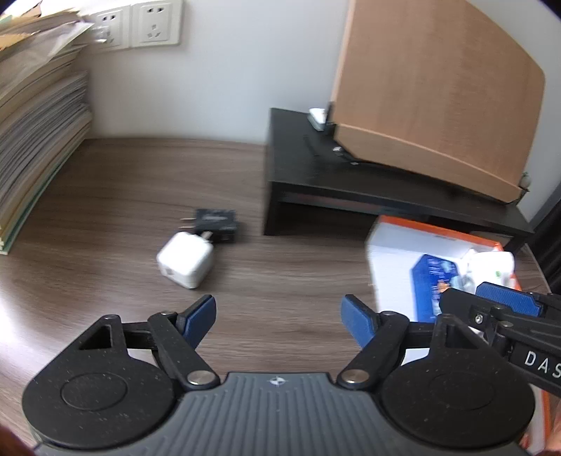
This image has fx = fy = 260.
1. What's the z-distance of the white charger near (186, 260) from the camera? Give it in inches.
9 inches
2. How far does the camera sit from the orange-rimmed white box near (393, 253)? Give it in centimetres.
30 centimetres
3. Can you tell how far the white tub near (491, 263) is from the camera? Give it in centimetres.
23 centimetres
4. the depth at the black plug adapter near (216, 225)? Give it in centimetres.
26 centimetres
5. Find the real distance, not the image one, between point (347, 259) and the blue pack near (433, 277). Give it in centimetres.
10 centimetres
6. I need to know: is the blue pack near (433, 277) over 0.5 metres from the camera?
No
